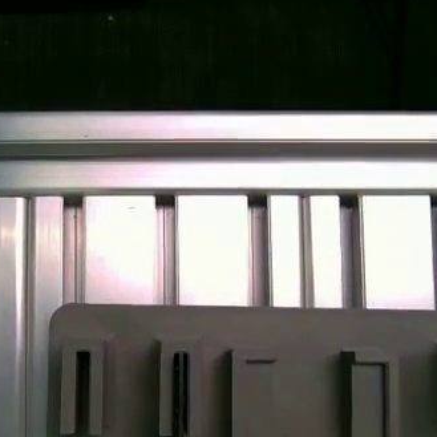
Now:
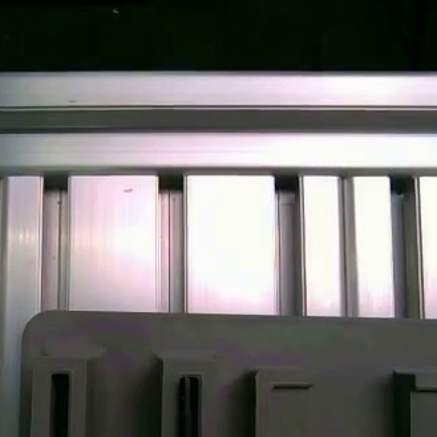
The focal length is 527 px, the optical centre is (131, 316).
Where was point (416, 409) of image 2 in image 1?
[356, 378]
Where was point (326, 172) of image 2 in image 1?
[288, 192]
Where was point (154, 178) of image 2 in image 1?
[152, 197]
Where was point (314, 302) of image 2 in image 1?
[279, 295]
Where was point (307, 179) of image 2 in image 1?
[273, 198]
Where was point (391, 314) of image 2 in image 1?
[339, 305]
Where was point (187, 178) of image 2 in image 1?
[178, 198]
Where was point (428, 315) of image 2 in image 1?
[369, 305]
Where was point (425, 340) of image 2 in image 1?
[364, 325]
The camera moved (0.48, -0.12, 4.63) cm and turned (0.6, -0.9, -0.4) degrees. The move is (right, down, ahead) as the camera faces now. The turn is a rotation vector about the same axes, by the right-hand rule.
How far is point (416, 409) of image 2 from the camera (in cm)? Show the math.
Same point in image 1: (356, 378)
Lens distortion: small
Corrected for the turn = (356, 378) rotated by (-0.6, 0.9, 0.4) degrees = (366, 386)
Parallax in x = 366 − 416 = -50 px
Pixels from centre = 366 − 131 = 235 px
Depth = (focal length × move right − pixels from centre × move ahead) ÷ parallax = (527 × 0.48 − 235 × 4.63) ÷ (-50) = (252.96 − 1088.05) ÷ (-50) = -835.09 ÷ (-50) = 16.7 cm
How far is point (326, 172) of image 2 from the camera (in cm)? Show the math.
Same point in image 1: (288, 192)
Lens distortion: small
Corrected for the turn = (288, 192) rotated by (-0.6, 0.9, 0.4) degrees = (298, 198)
Parallax in x = 298 − 326 = -28 px
Pixels from centre = 298 − 131 = 167 px
Depth = (focal length × move right − pixels from centre × move ahead) ÷ parallax = (527 × 0.48 − 167 × 4.63) ÷ (-28) = (252.96 − 773.21) ÷ (-28) = -520.25 ÷ (-28) = 18.6 cm
